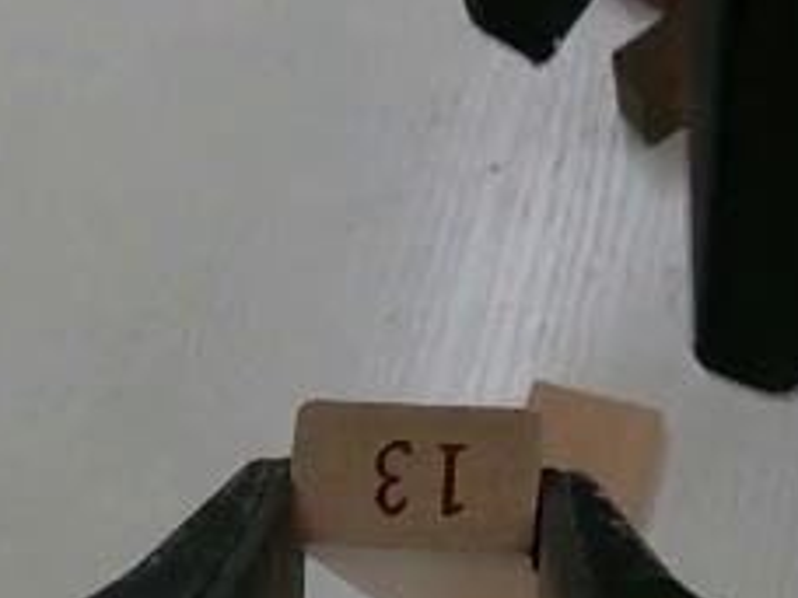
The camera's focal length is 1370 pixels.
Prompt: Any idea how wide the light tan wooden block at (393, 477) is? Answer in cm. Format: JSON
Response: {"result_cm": 1.4}

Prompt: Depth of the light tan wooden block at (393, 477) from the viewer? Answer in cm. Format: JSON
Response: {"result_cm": 13.8}

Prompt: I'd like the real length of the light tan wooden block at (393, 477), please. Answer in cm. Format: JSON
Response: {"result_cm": 2.5}

